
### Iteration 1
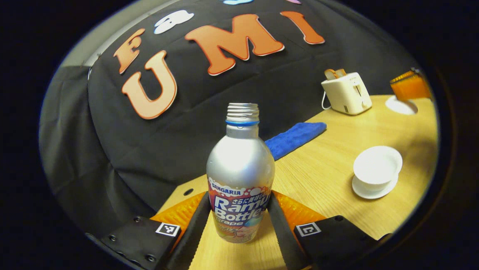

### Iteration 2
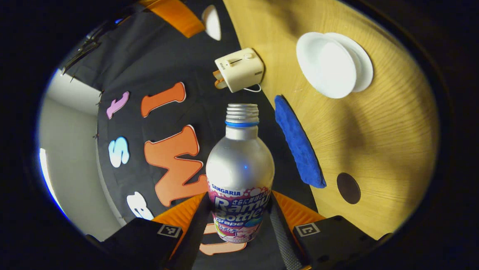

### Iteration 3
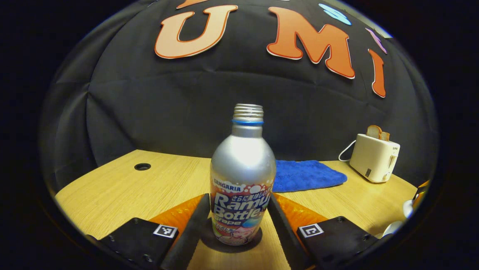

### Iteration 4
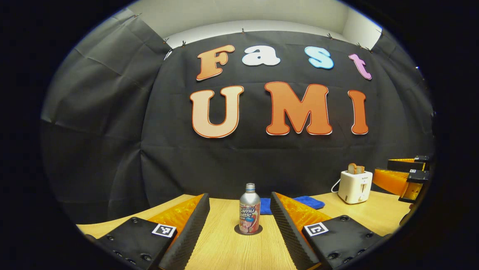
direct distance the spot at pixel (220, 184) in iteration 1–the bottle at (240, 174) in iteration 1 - 2.0 cm
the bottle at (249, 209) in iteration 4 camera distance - 31.7 cm
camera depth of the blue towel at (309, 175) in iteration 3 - 32.8 cm
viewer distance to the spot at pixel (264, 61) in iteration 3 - 34.7 cm
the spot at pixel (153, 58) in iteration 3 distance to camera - 32.8 cm
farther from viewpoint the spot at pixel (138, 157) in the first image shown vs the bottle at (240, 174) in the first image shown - The spot at pixel (138, 157) in the first image shown
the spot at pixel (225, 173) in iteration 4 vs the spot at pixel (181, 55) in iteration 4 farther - The spot at pixel (181, 55) in iteration 4
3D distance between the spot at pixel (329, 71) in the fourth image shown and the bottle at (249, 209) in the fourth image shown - 99.2 cm
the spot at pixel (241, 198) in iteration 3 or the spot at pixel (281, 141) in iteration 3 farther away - The spot at pixel (281, 141) in iteration 3
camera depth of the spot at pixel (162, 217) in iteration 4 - 8.1 cm
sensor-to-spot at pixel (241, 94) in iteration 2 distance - 64.1 cm
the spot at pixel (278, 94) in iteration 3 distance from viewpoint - 38.6 cm
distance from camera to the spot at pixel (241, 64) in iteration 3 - 35.2 cm
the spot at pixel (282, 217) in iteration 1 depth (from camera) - 8.4 cm
